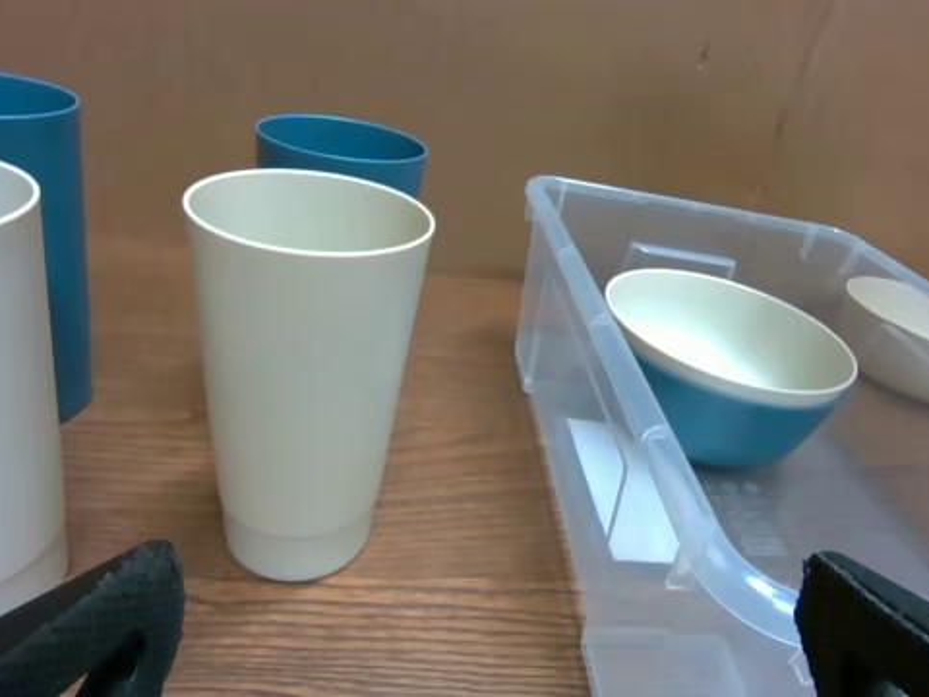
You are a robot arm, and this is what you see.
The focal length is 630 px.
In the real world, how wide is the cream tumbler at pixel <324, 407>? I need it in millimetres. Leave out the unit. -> 74
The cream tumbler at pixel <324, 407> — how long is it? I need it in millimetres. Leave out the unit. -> 176
